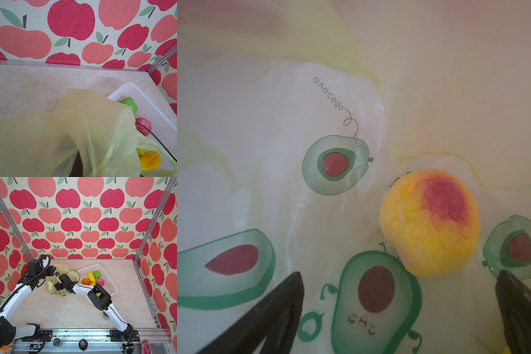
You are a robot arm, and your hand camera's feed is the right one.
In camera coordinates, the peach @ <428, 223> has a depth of 10cm.
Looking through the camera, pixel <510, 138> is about 18cm away.
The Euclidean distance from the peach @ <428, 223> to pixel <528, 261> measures 11cm.
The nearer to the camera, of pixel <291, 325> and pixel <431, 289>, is pixel <291, 325>.
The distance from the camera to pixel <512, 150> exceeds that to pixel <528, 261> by 4cm.
